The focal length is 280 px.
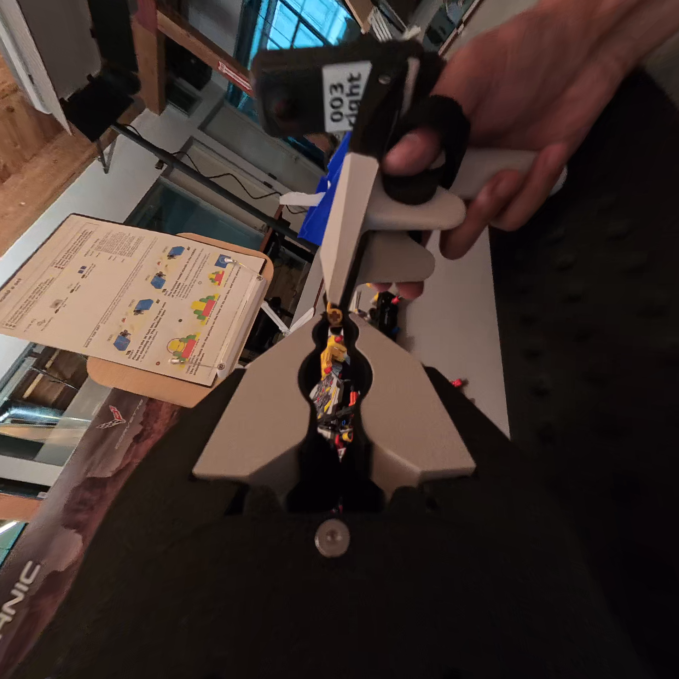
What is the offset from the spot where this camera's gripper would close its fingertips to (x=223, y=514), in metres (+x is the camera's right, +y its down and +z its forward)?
(-0.023, 0.049, -0.096)

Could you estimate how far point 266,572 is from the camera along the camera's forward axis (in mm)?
45

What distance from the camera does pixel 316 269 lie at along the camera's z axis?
0.812m

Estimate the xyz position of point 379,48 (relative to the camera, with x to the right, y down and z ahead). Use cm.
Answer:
(2.5, -17.8, 17.4)

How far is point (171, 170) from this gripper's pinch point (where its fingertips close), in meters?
5.320

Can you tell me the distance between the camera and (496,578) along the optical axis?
0.045 meters

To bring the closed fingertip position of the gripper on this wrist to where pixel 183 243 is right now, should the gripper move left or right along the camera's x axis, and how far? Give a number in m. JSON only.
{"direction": "left", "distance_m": 0.326}

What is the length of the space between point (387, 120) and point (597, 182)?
0.120 m

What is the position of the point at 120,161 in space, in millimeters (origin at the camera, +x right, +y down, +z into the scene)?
(-2932, -2378, 3812)

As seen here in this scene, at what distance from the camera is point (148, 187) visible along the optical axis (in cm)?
390.1

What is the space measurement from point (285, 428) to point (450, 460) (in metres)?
0.041

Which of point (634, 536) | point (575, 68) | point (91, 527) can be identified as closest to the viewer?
point (634, 536)

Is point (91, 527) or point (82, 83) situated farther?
point (82, 83)

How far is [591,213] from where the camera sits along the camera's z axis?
0.148 metres

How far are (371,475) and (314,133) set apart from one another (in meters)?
0.230

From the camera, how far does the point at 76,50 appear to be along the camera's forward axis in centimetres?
59.9

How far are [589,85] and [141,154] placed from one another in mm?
5397

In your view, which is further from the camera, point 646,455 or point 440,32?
point 440,32

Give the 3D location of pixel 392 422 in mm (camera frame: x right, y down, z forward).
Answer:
(14, 22, 76)

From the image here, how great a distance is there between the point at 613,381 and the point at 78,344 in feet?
2.225

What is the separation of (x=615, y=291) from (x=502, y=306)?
60 mm

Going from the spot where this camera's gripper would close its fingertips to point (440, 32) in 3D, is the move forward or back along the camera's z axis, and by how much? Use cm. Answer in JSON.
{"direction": "forward", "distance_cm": 50.9}

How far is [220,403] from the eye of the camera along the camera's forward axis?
0.081m

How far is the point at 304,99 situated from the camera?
0.611 feet

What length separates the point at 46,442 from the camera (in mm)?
3083

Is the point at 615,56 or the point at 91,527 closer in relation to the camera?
the point at 615,56

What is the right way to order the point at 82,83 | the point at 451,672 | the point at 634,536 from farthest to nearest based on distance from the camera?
1. the point at 82,83
2. the point at 634,536
3. the point at 451,672
